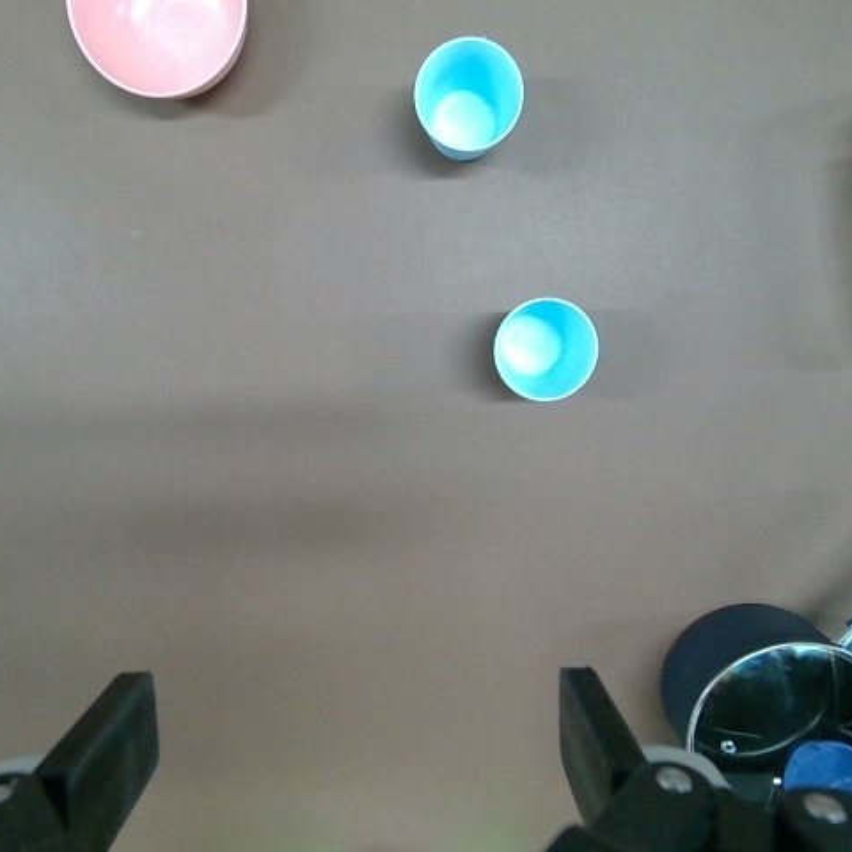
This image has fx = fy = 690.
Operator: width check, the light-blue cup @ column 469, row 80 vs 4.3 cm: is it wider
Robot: yes
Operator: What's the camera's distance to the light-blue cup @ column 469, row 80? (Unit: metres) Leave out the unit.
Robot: 0.545
